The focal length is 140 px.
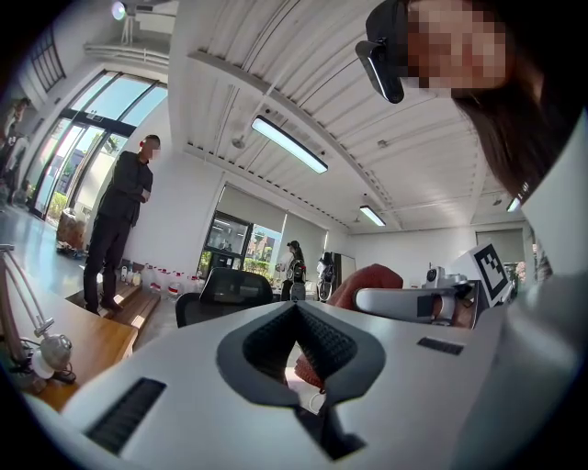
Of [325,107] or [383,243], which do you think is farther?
[383,243]

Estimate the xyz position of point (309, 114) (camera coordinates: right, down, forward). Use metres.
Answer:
(0.190, -1.583, 1.487)

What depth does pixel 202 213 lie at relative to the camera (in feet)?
8.449

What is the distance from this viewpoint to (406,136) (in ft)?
4.344

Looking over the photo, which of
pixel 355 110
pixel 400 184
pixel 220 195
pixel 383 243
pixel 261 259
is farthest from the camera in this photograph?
pixel 383 243

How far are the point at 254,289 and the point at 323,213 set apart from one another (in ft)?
13.624

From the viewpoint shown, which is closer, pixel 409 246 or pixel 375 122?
pixel 375 122

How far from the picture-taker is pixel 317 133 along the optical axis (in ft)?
5.137

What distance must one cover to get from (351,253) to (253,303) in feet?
16.635

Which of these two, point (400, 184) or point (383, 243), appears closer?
point (400, 184)

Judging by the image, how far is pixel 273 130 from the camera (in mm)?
1473

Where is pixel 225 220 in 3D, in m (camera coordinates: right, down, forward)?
(-1.616, -0.311, 3.038)

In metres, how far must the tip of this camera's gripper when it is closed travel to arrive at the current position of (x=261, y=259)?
3.593

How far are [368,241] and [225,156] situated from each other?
5081 mm

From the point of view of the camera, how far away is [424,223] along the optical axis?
10.606 feet

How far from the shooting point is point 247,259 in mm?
3328

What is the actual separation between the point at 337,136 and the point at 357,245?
4158 mm

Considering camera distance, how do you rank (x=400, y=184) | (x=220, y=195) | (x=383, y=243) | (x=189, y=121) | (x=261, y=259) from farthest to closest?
(x=383, y=243)
(x=261, y=259)
(x=220, y=195)
(x=400, y=184)
(x=189, y=121)

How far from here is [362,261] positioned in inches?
183.83

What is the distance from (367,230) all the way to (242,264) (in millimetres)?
4277

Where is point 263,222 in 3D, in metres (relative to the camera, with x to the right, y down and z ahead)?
(-0.829, -0.302, 3.586)

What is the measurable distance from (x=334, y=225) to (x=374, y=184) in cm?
251.8

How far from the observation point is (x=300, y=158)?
1.875 metres

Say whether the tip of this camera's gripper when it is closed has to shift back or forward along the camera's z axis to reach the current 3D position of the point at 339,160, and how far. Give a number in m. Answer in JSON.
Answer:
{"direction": "forward", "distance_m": 1.817}

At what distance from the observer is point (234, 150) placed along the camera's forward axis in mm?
2388

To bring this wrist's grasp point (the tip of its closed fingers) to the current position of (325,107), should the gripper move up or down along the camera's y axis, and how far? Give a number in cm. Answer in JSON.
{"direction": "up", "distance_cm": 162.6}

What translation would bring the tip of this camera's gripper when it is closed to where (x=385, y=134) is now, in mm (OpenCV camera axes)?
(1221, -1408, 1331)
